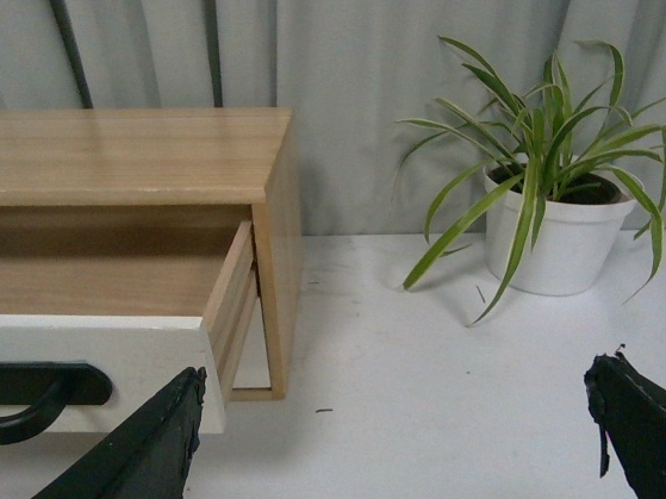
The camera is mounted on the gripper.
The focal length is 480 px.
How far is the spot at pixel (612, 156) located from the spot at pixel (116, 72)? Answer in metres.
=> roughly 0.595 m
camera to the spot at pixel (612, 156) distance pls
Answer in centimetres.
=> 55.6 cm from the camera.
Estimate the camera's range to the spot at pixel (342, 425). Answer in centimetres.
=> About 40.7 cm from the camera.
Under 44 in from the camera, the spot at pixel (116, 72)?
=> Yes
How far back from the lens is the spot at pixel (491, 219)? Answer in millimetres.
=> Somewhere near 582 mm.
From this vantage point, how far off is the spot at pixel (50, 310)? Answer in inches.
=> Estimated at 13.6 in.
